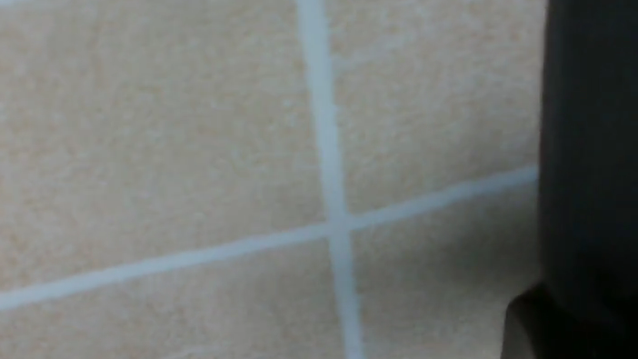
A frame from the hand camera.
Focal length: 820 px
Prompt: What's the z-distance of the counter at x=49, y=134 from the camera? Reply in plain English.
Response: It's roughly 0.084 m from the lens.

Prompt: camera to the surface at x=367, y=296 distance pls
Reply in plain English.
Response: That's 0.113 m.

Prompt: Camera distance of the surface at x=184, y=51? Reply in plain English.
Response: Roughly 0.081 m.

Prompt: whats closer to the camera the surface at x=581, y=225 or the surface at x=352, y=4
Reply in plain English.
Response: The surface at x=352, y=4 is closer.

